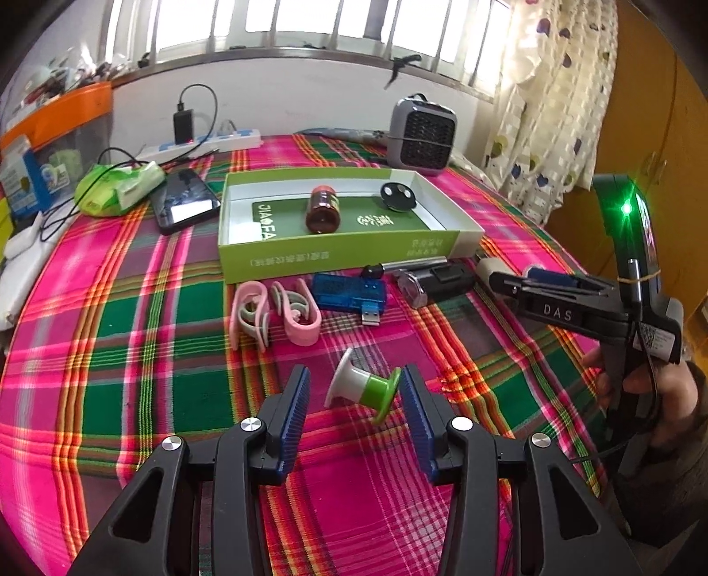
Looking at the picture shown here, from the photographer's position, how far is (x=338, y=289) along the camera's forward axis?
18.7 centimetres

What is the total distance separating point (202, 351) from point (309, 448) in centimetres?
8.9

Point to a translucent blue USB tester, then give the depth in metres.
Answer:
(350, 293), 0.187 metres

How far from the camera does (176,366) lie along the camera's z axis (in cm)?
14.0

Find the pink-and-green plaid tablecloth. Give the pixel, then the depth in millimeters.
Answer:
(133,337), 145 millimeters

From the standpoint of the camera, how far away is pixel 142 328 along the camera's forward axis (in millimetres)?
152

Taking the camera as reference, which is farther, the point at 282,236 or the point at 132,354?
the point at 282,236

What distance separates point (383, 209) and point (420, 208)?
56 millimetres

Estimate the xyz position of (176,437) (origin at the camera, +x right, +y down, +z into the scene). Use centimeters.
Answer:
(-5.4, 4.2, 6.4)

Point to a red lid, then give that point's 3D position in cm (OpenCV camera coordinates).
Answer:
(322, 189), at (-3.0, -10.8, 24.9)

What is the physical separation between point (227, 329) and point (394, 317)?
116mm

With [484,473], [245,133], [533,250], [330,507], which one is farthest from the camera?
[245,133]

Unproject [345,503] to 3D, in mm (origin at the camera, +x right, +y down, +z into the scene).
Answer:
(-4, 98, 106)

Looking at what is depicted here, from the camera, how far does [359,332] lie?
18.1 cm

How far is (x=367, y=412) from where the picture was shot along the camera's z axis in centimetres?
14.4

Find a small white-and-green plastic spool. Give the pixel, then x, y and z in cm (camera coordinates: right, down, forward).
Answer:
(362,388), at (0.5, 4.2, 12.8)

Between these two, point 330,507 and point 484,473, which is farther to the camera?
point 330,507

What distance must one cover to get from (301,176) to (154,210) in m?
0.180

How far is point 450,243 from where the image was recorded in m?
0.240

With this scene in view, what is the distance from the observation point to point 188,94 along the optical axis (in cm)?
38.5

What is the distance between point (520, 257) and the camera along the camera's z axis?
296 millimetres

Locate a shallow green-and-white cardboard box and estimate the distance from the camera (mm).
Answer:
[336, 257], 208 mm
